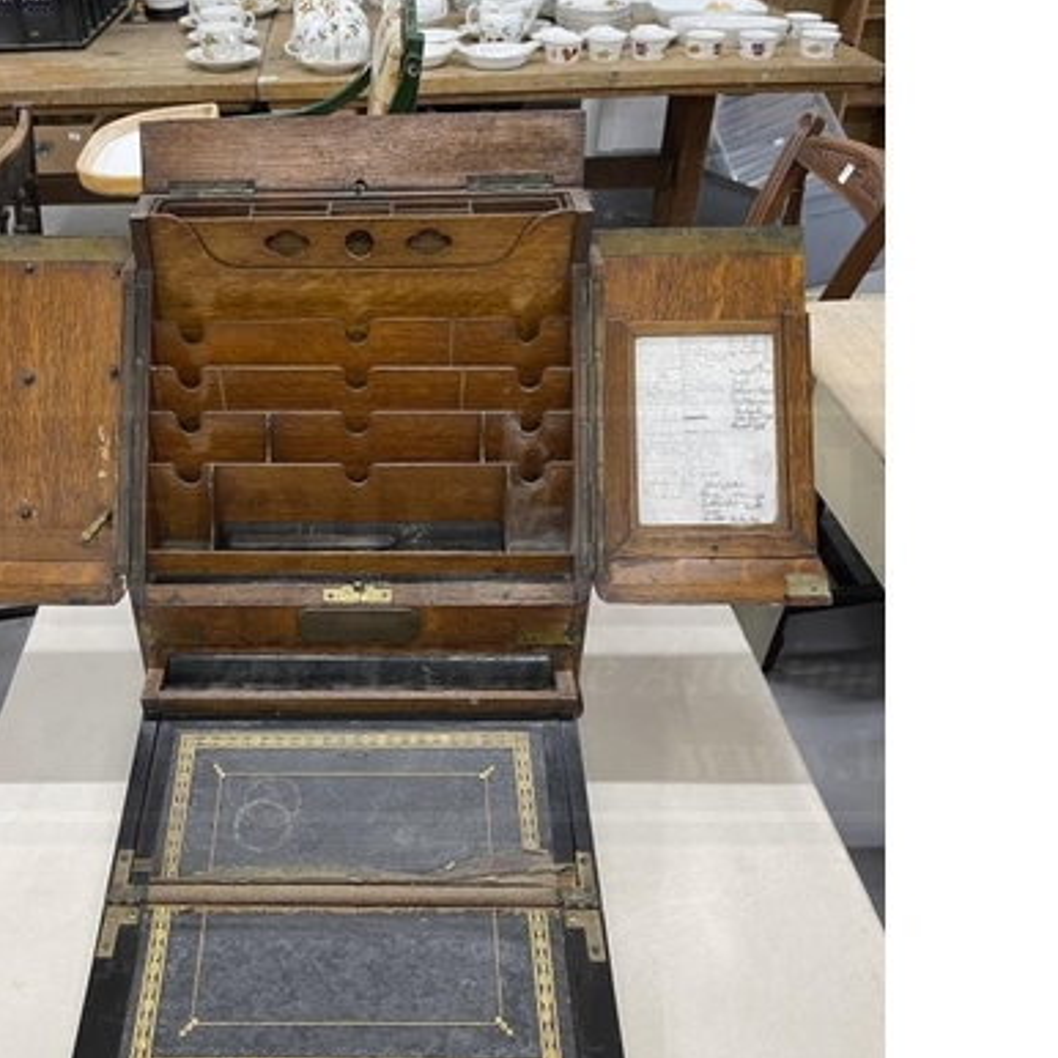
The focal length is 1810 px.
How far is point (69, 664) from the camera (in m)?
1.887
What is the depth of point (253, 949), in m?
1.555
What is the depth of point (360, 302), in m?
1.666
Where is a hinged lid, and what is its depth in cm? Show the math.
Position in the image: (365, 149)
Edges: (146, 154), (585, 149)
Size in the image = sqrt((585 - 146)**2 + (154 - 149)**2) = 439 px
True size ~ 40.4 cm
Distance = focal length * true size / size in the image = 1810 * 40.4 / 439 = 166.6 cm
